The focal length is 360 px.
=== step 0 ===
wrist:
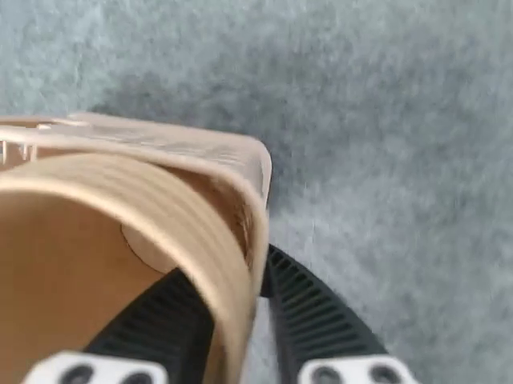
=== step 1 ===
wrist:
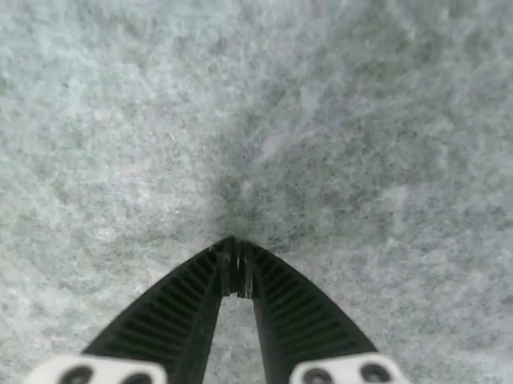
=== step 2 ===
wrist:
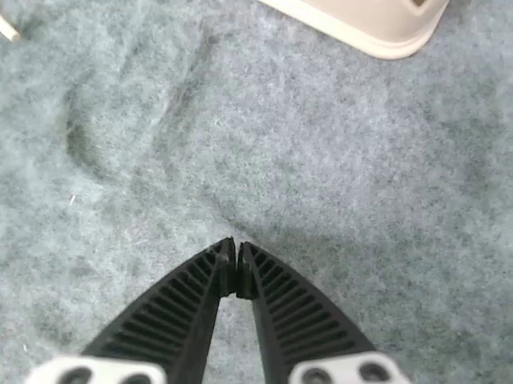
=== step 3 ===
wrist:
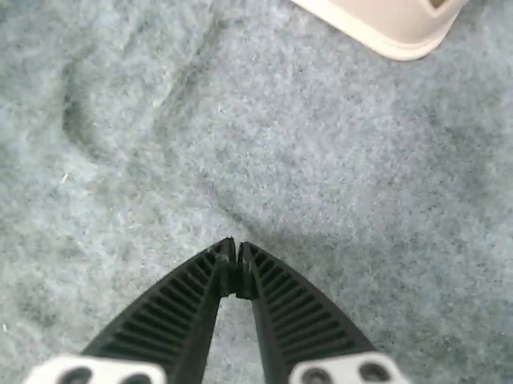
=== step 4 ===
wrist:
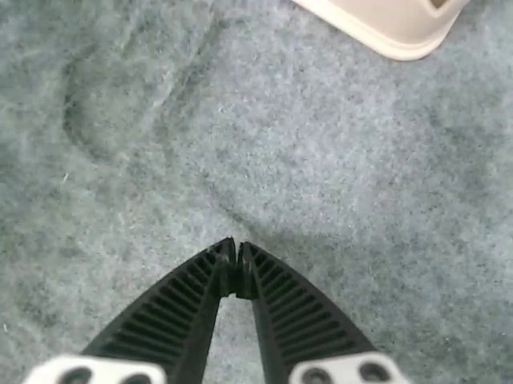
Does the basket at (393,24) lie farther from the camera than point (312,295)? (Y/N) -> Y.
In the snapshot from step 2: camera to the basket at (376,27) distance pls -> 0.137 m.
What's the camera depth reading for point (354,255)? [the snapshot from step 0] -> 0.247 m.
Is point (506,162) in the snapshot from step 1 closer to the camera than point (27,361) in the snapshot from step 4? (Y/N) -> Y.
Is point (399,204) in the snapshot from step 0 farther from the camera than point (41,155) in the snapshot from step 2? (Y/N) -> Y.
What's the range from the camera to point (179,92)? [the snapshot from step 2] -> 0.150 m.
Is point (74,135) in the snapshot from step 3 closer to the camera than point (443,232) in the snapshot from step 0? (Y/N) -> Y.
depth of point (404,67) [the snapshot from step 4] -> 0.146 m.
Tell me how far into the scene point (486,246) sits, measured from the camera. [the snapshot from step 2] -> 0.141 m.
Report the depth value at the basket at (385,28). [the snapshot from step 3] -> 0.138 m.
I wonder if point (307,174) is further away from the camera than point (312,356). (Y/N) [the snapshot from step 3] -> Y.
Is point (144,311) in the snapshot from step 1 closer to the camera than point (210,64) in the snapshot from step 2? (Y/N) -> Y.
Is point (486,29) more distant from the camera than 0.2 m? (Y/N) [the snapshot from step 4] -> N.
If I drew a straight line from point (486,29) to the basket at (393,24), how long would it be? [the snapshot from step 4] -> 0.046 m.
